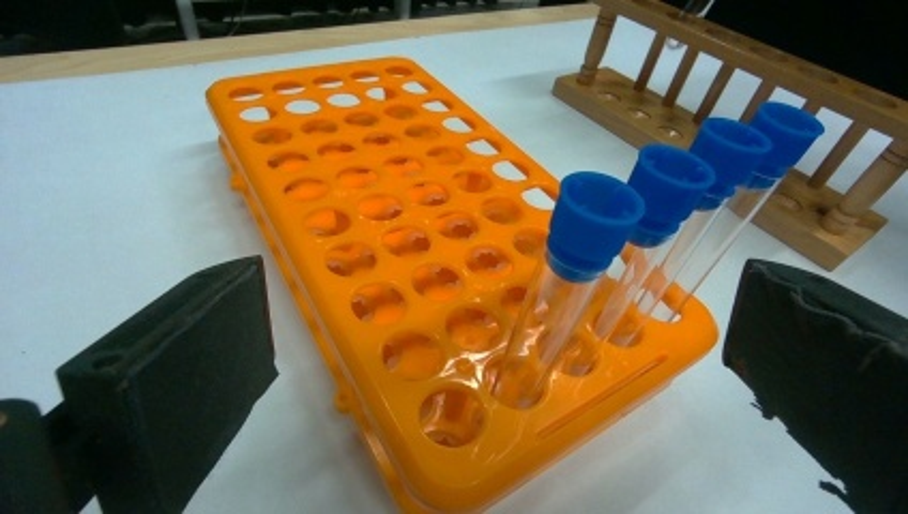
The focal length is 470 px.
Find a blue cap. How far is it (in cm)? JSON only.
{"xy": [587, 245], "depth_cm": 9.0}
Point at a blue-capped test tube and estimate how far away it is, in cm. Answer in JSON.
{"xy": [607, 217], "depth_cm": 9.5}
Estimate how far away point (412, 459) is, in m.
0.121
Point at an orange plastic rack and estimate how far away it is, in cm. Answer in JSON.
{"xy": [399, 198], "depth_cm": 19.5}
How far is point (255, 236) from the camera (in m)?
0.236
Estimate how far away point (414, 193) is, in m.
0.203
